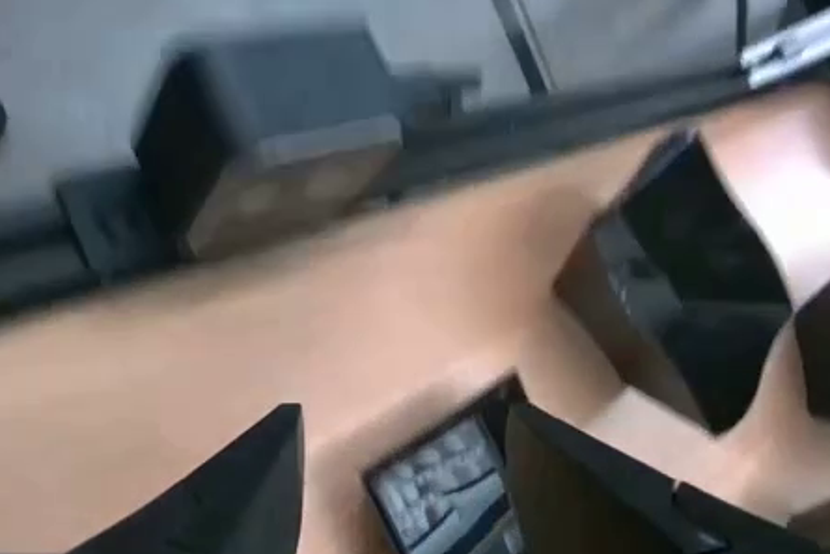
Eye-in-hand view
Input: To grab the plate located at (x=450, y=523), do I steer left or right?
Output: right
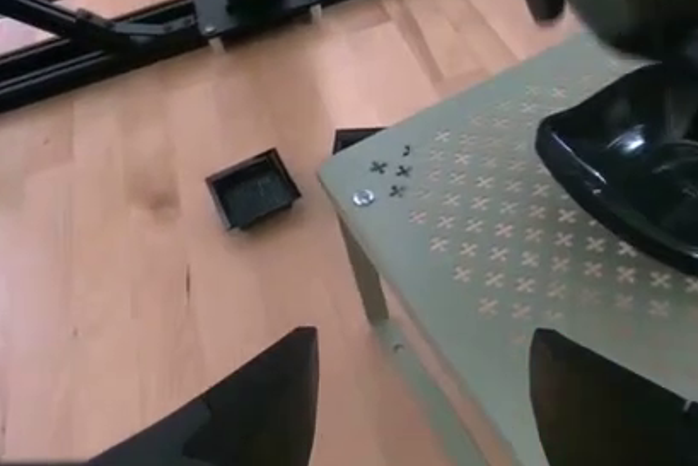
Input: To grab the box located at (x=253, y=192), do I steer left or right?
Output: left
